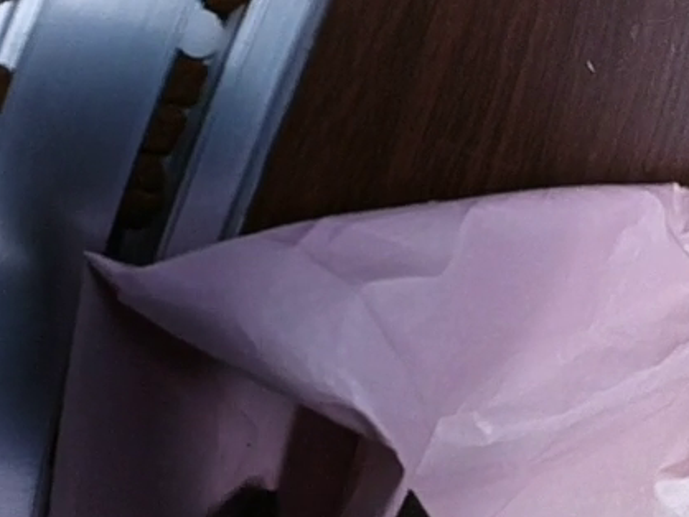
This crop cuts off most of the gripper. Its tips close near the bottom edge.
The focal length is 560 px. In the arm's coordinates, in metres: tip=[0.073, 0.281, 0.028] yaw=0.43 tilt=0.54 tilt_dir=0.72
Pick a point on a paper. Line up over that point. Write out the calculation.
Paper: pixel (531, 348)
Where the gripper would land: (281, 454)
Offset right in the picture ≈ 0.050 m
Offset up in the picture ≈ 0.019 m
Picture right, in the arm's axes = (cos(yaw), sin(yaw)) = (cos(0.43), sin(0.43)) = (0.909, 0.417)
Picture up, in the arm's axes = (-sin(yaw), cos(yaw)) = (-0.417, 0.909)
Move = offset right · picture right + offset up · picture up = 0.050 · (0.909, 0.417) + 0.019 · (-0.417, 0.909) = (0.038, 0.038) m
New position = tip + move = (0.073, 0.281) + (0.038, 0.038) = (0.111, 0.319) m
Distance to move = √(0.038² + 0.038²) = 0.054 m
Lined up before the move (within 0.02 m)? 0.054 ≥ 0.02, so no
